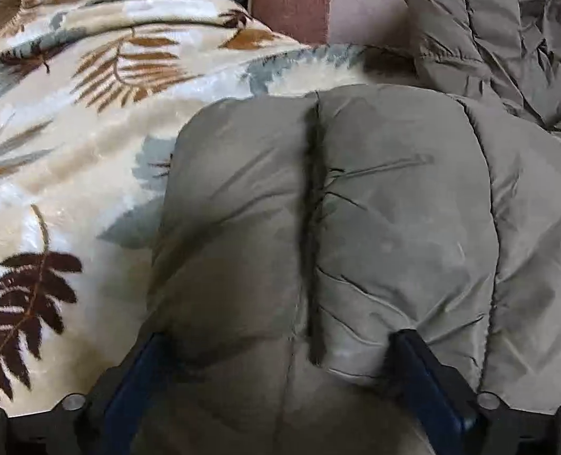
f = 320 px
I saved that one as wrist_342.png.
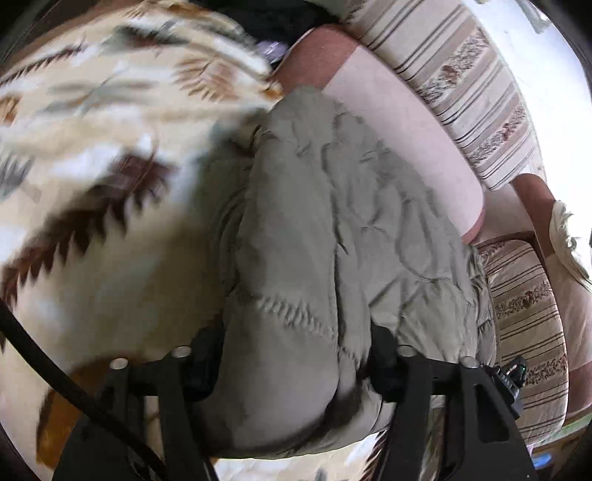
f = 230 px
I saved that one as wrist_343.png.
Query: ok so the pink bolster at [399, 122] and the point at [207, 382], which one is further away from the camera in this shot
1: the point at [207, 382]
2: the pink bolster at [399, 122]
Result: 2
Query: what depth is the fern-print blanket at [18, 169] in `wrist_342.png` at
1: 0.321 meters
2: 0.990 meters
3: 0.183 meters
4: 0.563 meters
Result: 3
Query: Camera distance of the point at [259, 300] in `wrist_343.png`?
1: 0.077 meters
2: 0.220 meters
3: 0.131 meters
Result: 1
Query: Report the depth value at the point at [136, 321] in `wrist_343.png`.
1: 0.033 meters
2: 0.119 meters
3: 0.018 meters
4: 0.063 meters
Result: 2
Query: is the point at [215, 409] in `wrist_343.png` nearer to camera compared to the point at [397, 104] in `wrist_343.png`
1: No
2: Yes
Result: 2
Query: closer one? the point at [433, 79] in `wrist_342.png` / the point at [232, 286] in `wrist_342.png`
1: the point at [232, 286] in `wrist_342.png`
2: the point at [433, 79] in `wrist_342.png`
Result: 1
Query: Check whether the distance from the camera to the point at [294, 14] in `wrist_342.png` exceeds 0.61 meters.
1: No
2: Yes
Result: 1
